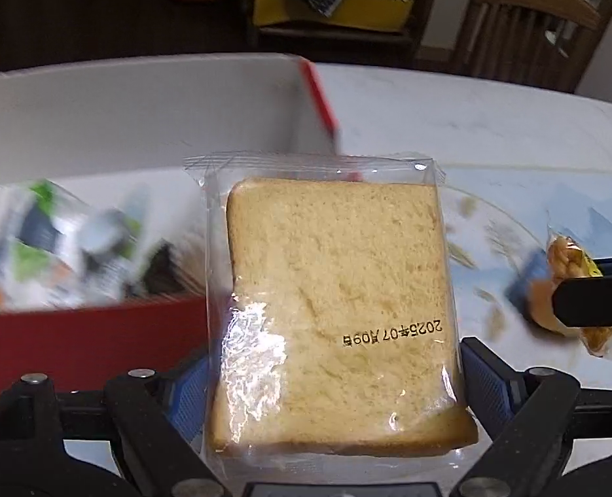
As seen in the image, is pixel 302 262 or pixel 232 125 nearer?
pixel 302 262

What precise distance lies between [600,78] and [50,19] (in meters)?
2.396

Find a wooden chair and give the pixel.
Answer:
(531, 23)

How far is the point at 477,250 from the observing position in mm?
418

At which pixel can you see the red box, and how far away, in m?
[19,337], 0.214 m

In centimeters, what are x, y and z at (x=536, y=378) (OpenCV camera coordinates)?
(5.1, 3.0, 9.8)

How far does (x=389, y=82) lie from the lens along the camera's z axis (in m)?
0.580

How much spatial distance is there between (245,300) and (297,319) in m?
0.017

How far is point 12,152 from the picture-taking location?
359 millimetres

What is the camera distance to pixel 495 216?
1.479 feet

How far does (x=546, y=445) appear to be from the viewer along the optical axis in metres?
0.068

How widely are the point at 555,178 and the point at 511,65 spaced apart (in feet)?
2.928

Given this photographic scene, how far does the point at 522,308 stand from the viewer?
38.3cm

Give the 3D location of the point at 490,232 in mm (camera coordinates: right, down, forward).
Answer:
(172, -14, 436)

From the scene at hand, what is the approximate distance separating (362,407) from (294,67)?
0.309 metres

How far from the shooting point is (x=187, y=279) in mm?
310

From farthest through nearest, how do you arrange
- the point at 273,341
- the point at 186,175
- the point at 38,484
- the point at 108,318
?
the point at 186,175
the point at 108,318
the point at 273,341
the point at 38,484

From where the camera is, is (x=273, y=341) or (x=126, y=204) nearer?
(x=273, y=341)

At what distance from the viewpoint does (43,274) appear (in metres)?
0.288
